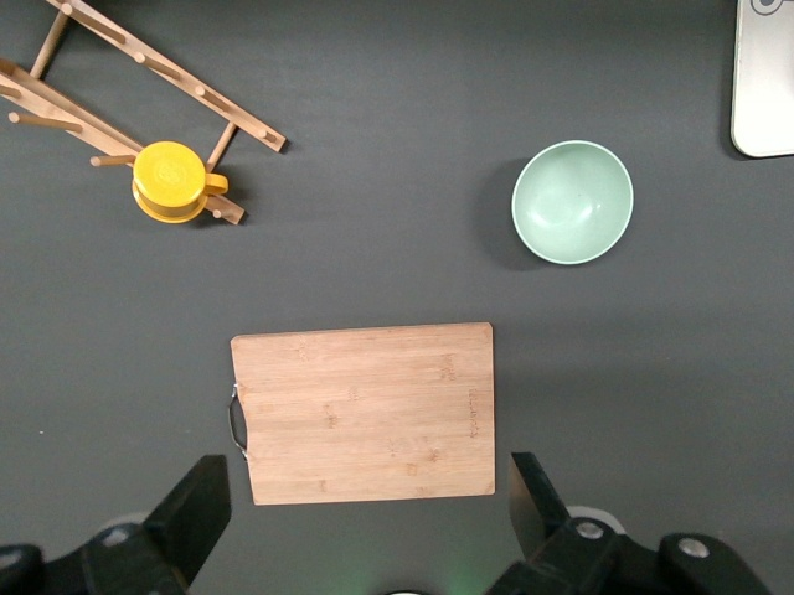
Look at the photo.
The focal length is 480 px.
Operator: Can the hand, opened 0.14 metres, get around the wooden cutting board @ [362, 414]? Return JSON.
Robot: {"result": false}
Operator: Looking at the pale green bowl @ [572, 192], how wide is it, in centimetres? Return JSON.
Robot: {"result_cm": 13.2}
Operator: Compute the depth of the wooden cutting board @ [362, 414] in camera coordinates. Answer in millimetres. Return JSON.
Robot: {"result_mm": 626}
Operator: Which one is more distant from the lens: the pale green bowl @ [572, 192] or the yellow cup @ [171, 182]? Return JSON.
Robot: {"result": "pale green bowl"}
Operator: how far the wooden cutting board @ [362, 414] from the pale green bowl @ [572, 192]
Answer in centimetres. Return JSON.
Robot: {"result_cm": 37.8}
